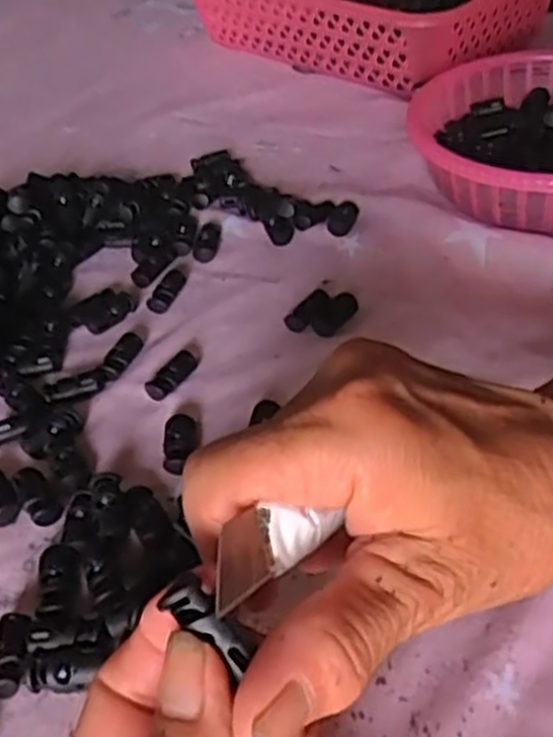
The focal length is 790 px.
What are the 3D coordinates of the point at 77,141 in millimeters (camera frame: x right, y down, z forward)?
(-147, -168, 585)

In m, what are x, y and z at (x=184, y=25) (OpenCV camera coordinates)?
(-0.086, -0.321, 0.728)

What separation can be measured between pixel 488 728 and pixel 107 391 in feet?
0.737

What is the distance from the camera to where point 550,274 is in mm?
413

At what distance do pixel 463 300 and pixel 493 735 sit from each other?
0.218 m

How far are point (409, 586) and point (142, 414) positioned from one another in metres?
0.208

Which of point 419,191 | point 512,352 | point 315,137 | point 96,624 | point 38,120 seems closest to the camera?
point 96,624

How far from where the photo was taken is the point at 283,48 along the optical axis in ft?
2.056

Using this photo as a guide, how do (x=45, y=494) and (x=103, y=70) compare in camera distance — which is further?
(x=103, y=70)

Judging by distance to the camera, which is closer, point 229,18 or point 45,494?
point 45,494

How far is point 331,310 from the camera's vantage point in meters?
0.408

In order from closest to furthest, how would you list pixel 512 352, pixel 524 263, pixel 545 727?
pixel 545 727 → pixel 512 352 → pixel 524 263

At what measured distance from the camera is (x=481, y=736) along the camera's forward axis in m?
0.258

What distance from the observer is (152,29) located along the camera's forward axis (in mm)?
740

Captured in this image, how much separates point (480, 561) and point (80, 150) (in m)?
0.470

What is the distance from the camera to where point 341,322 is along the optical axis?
40.6 centimetres

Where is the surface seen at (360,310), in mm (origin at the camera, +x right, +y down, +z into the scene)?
(44, -31, 415)

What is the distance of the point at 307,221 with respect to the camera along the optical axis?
0.461m

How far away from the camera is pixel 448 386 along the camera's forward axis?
224 millimetres

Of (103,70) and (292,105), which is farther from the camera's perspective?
(103,70)

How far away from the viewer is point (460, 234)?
441 mm

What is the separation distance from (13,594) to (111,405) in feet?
0.322

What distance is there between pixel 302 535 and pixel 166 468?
154mm
